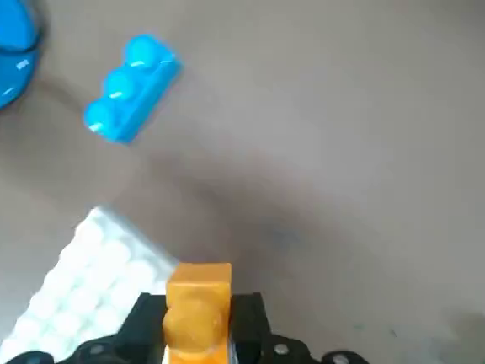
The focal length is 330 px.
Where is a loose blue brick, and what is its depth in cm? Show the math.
Position in the image: (130, 87)
Opposite edges: (103, 137), (163, 42)
Span in the image = √((163 − 103)² + (137 − 42)²) = 112 px
Physical span ≈ 9.7 cm
Distance = focal length × physical span / span in the image = 330 × 9.7 / 112 = 28.6 cm
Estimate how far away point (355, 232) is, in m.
0.321
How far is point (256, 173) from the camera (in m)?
0.324
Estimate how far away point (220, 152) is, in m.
0.325
